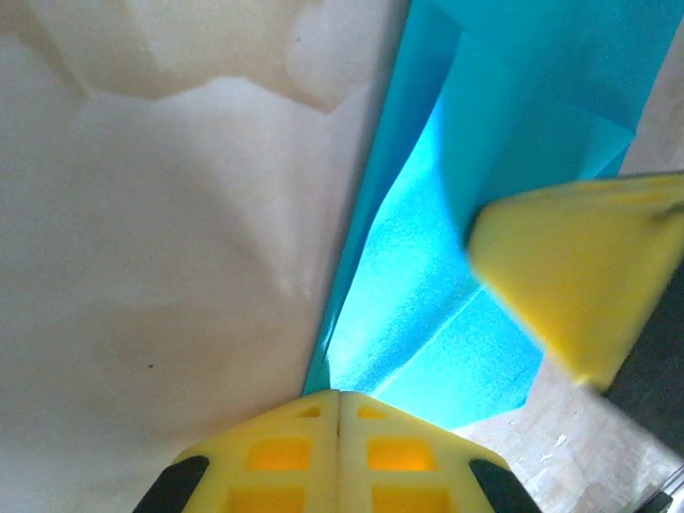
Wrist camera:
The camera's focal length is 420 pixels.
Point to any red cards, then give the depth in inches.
I can't see the red cards here.

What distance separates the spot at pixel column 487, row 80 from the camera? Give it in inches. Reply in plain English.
Depth: 3.3 inches.

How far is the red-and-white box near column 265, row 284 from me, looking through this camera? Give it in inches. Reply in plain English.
I can't see the red-and-white box here.

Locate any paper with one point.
column 428, row 289

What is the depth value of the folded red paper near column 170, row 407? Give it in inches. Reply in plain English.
No folded red paper in view, so I can't say.

